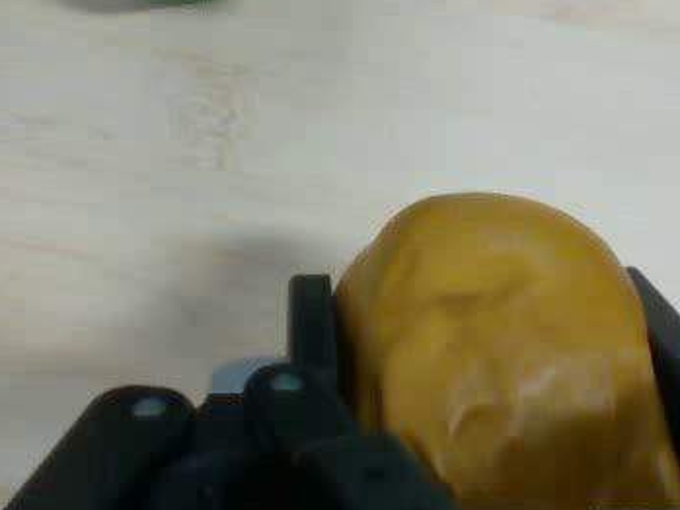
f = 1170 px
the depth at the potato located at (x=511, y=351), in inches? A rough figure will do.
6 in.
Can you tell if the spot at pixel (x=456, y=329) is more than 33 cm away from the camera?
No
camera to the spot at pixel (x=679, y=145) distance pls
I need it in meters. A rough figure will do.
About 0.26 m.
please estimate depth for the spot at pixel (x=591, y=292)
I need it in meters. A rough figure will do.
Somewhere near 0.17 m.
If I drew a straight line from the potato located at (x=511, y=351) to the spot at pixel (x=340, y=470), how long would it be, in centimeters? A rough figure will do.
Estimated: 4 cm.
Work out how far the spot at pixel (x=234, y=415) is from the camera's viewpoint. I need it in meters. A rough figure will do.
Estimated at 0.15 m.
